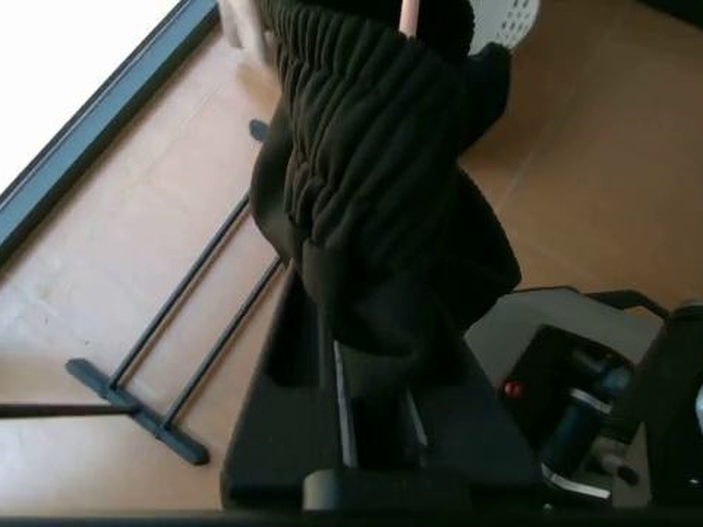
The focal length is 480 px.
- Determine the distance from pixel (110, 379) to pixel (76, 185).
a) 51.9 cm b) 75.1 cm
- a
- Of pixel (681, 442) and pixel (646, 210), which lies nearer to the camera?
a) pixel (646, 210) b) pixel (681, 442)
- b
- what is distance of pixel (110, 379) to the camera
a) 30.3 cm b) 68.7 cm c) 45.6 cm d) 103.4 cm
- d
